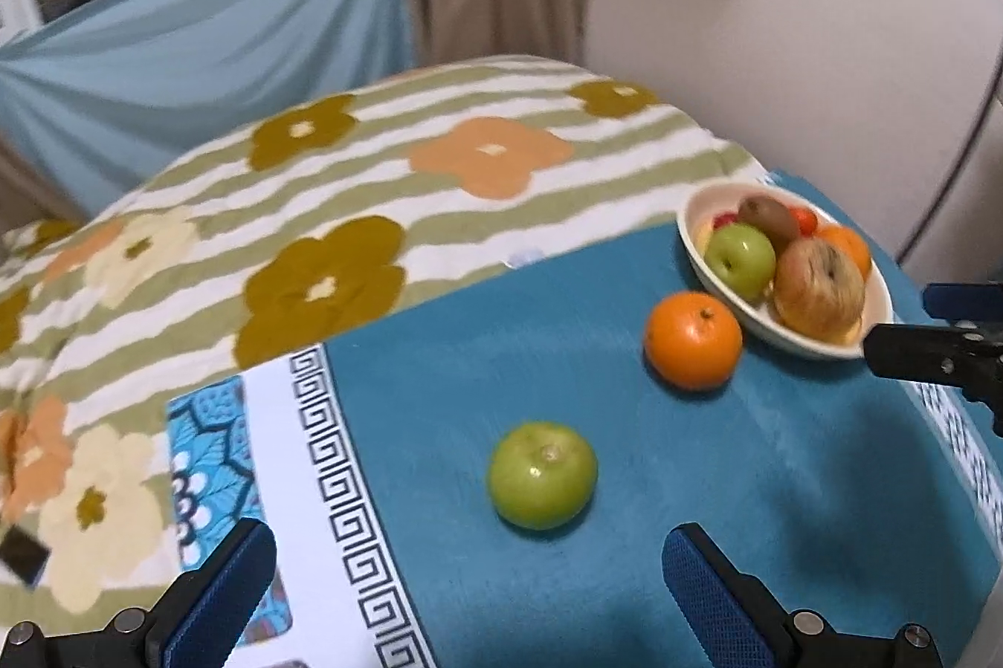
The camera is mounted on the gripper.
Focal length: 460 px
In this image, is the small round green apple located at x=543, y=475 narrower than 3 cm? Return JSON.

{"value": false}

Depth estimate for the striped floral quilt located at x=325, y=234, please. Report lengths in cm. Return JSON.

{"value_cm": 64.6}

What distance separates the small round green apple located at x=543, y=475 from the striped floral quilt located at x=325, y=234, in cm? Return JSON.

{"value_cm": 58.8}

what is distance of the small round green apple located at x=543, y=475 to the camera
Report lengths in cm. Return JSON.

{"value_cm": 19.4}

Compute the depth of the teal tablecloth located at x=623, y=606 in camera coordinates. Report lengths in cm. Return JSON.

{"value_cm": 20.0}

